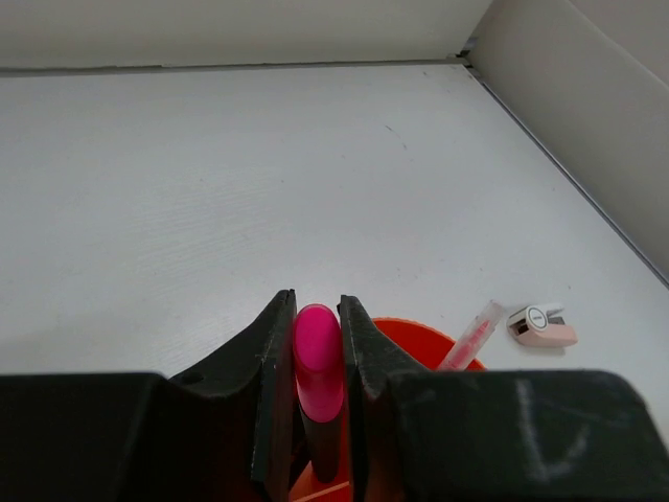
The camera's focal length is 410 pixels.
how much distance between gripper fingers and the pink-capped highlighter near <317, 332>
(Unit: centimeters) Answer: approximately 2.8 cm
The pink pen near <477, 334>: left or right of the hand? Answer: right
Please report the distance between the lens and the pink pen near <477, 334>. (Unit: centimeters) Answer: approximately 17.4 cm
